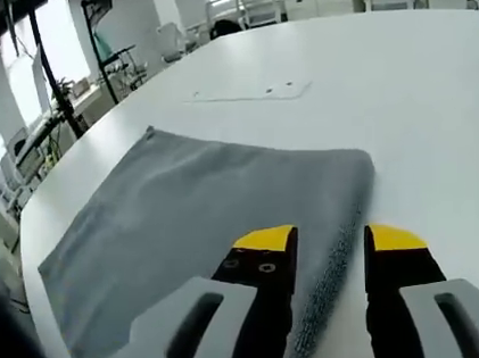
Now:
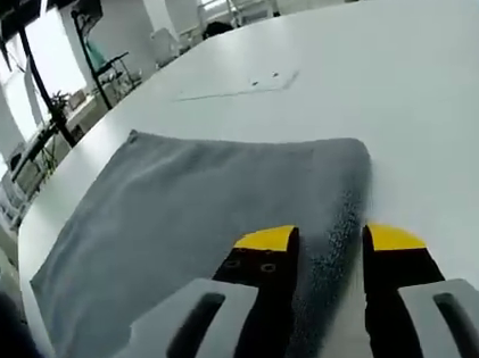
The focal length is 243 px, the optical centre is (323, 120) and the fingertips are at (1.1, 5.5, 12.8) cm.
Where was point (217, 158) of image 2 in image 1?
[240, 160]
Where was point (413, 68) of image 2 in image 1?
[416, 87]
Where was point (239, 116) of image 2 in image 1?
[252, 121]
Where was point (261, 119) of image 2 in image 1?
[277, 126]
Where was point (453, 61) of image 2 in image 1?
[453, 82]
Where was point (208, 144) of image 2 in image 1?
[227, 146]
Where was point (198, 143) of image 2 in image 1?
[219, 144]
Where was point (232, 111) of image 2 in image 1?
[249, 116]
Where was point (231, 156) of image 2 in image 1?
[250, 159]
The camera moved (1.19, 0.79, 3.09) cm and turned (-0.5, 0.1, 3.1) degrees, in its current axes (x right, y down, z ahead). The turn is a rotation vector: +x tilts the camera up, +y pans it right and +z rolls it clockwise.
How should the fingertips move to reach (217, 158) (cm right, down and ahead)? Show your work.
Match in image 1: (240, 160)
Lens distortion: too large to triangulate
Depth by eye ≈ 20.8 cm
Right of the camera ≈ -9.8 cm
Down from the camera ≈ 3.6 cm
From the fingertips = (right, down, depth) − fingertips = (-9.8, 3.6, 20.8) − (1.1, 5.5, 12.8) = (-10.9, -1.9, 8.0) cm
Between the fingers? no
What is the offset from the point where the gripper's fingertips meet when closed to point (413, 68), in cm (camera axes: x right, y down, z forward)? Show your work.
Match in image 1: (416, 87)
Lens distortion: small
Corrected for the turn = (416, 87) rotated by (0.5, -0.1, -3.1) degrees = (414, 80)
Shift in y = 80 − 68 = 12 px
Pixels from centre = 80 − 120 = -40 px
Depth = (focal length × move down − pixels from centre × move ahead) / shift = (243 × 0.79 − (-40) × 3.09) / 12 = (191.97 − (-123.6)) / 12 = 315.57 / 12 = 26.3 cm
Right of the camera ≈ 10.4 cm
Down from the camera ≈ -6.0 cm
From the fingertips = (right, down, depth) − fingertips = (10.4, -6.0, 26.3) − (1.1, 5.5, 12.8) = (9.3, -11.5, 13.5) cm
Between the fingers? no
